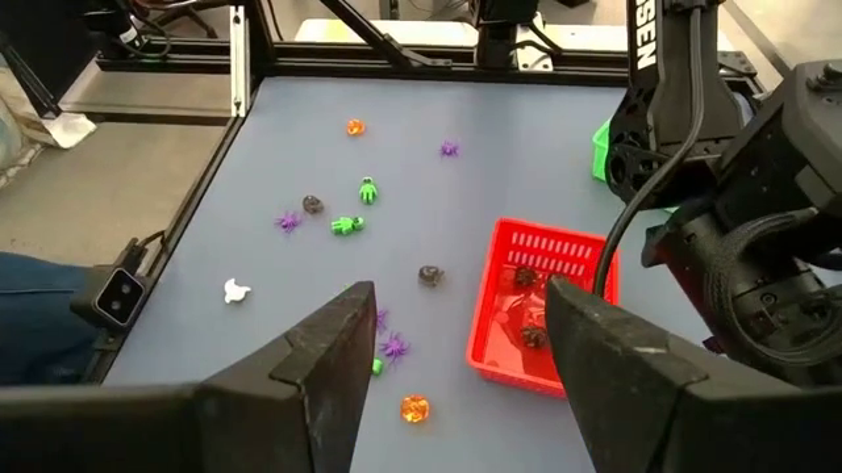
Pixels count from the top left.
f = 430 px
(1) from the fingertips to the purple spider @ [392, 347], what's the x, y, z offset in meters? axes are x right, y down, z forward.
Solution: [-0.034, 0.085, 0.283]
(2) Tell me where the small white ghost is, measured from the fingertips: x, y, z in meters, camera axes x right, y down, z forward.
Solution: [-0.193, 0.038, 0.316]
